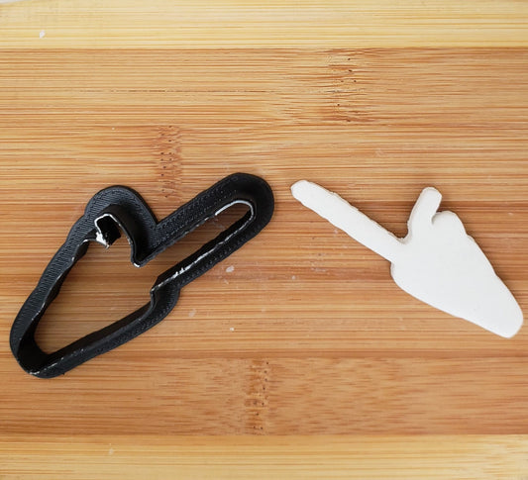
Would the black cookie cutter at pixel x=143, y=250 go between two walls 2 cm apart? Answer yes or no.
No.
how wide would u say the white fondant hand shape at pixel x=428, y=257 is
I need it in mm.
21 mm.
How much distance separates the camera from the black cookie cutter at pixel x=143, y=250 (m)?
0.184 m.
